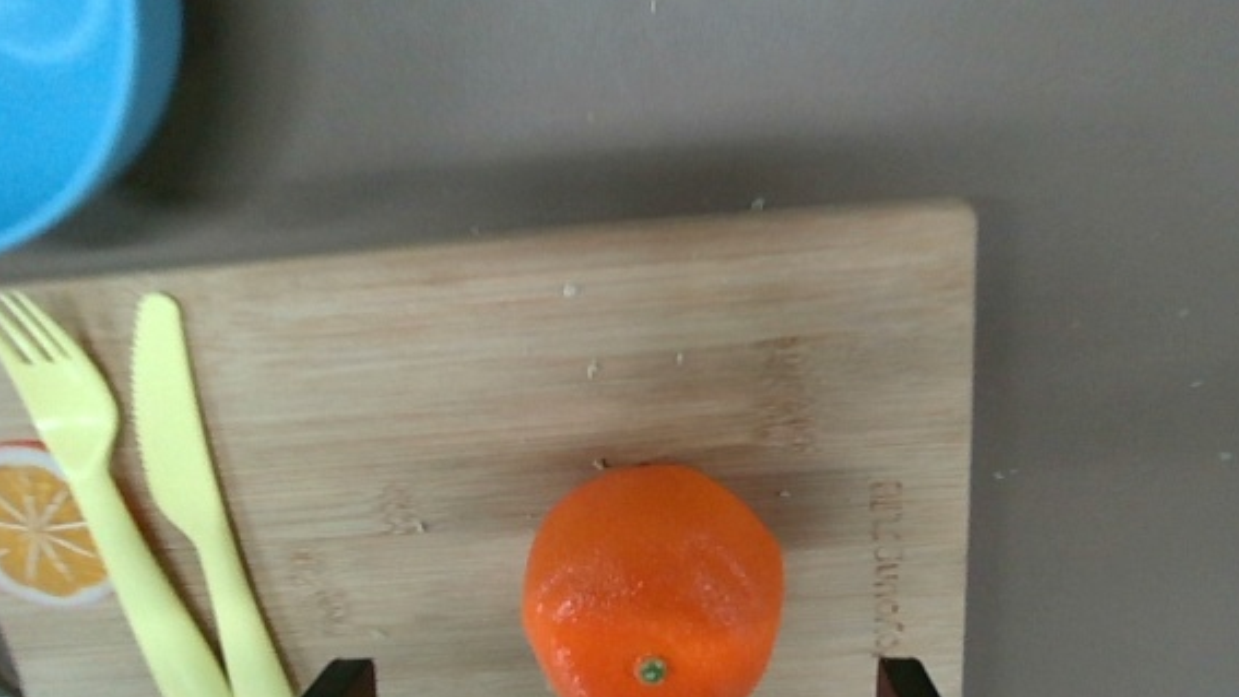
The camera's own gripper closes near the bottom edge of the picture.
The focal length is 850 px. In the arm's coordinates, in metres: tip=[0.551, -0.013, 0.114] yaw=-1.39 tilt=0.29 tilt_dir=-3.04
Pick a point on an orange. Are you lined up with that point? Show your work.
Orange: at (650, 597)
Where the gripper would land: (648, 496)
Gap right in the image ≈ 0.001 m
Gap up in the image ≈ -0.018 m
Image right, in the arm's axes = (cos(yaw), sin(yaw)) = (cos(-1.39), sin(-1.39)) = (0.180, -0.984)
Image up, in the arm's axes = (-sin(yaw), cos(yaw)) = (0.984, 0.180)
Move = gap right · image right + gap up · image up = 0.001 · (0.180, -0.984) + (-0.018) · (0.984, 0.180) = (-0.018, -0.004) m
Target = tip + move = (0.551, -0.013) + (-0.018, -0.004) = (0.533, -0.017) m
Distance to move = √((-0.018)² + (-0.004)²) = 0.018 m
Lined up (within 0.02 m)? 0.018 < 0.02, so yes
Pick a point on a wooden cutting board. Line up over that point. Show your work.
Wooden cutting board: at (525, 392)
Where the gripper would land: (648, 496)
Gap right in the image ≈ -0.038 m
Gap up in the image ≈ 0.016 m
Image right, in the arm's axes = (cos(yaw), sin(yaw)) = (cos(-1.39), sin(-1.39)) = (0.180, -0.984)
Image up, in the arm's axes = (-sin(yaw), cos(yaw)) = (0.984, 0.180)
Move = gap right · image right + gap up · image up = -0.038 · (0.180, -0.984) + 0.016 · (0.984, 0.180) = (0.009, 0.040) m
Target = tip + move = (0.551, -0.013) + (0.009, 0.040) = (0.560, 0.027) m
Distance to move = √(0.009² + 0.040²) = 0.041 m
Already lined up (within 0.02 m)? 0.041 ≥ 0.02, so no
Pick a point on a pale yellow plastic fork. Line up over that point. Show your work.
Pale yellow plastic fork: at (86, 503)
Where the gripper would land: (648, 496)
Gap right in the image ≈ -0.174 m
Gap up in the image ≈ -0.015 m
Image right, in the arm's axes = (cos(yaw), sin(yaw)) = (cos(-1.39), sin(-1.39)) = (0.180, -0.984)
Image up, in the arm's axes = (-sin(yaw), cos(yaw)) = (0.984, 0.180)
Move = gap right · image right + gap up · image up = -0.174 · (0.180, -0.984) + (-0.015) · (0.984, 0.180) = (-0.046, 0.169) m
Target = tip + move = (0.551, -0.013) + (-0.046, 0.169) = (0.505, 0.156) m
Distance to move = √((-0.046)² + 0.169²) = 0.175 m
Already lined up (within 0.02 m)? 0.175 ≥ 0.02, so no
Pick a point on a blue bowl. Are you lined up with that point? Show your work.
Blue bowl: at (53, 20)
Where the gripper would land: (648, 496)
Gap right in the image ≈ -0.150 m
Gap up in the image ≈ 0.122 m
Image right, in the arm's axes = (cos(yaw), sin(yaw)) = (cos(-1.39), sin(-1.39)) = (0.180, -0.984)
Image up, in the arm's axes = (-sin(yaw), cos(yaw)) = (0.984, 0.180)
Move = gap right · image right + gap up · image up = -0.150 · (0.180, -0.984) + 0.122 · (0.984, 0.180) = (0.093, 0.170) m
Target = tip + move = (0.551, -0.013) + (0.093, 0.170) = (0.644, 0.157) m
Distance to move = √(0.093² + 0.170²) = 0.194 m
Lined up (within 0.02 m)? 0.194 ≥ 0.02, so no
